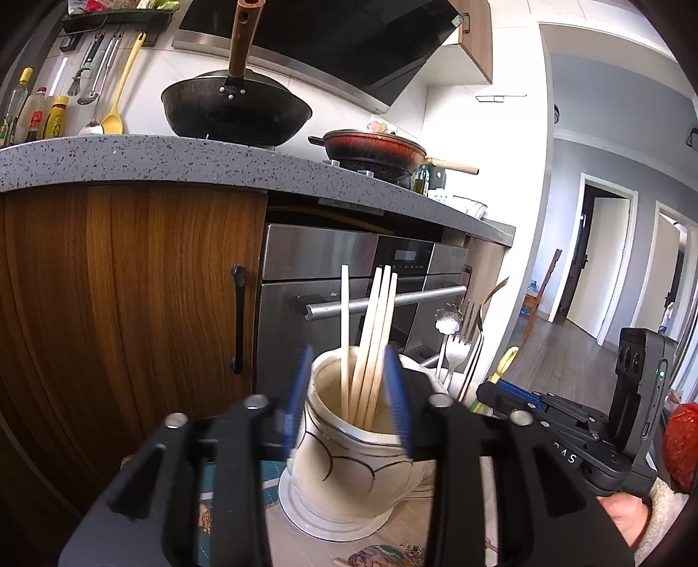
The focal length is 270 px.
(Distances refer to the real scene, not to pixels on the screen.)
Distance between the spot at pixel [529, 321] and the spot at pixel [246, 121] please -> 250.9 cm
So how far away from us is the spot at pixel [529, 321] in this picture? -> 199.4 cm
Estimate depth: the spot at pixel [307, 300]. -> 38.9 cm
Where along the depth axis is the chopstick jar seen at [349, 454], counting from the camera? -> 11.2 cm
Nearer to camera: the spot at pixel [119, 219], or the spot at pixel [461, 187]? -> the spot at pixel [119, 219]
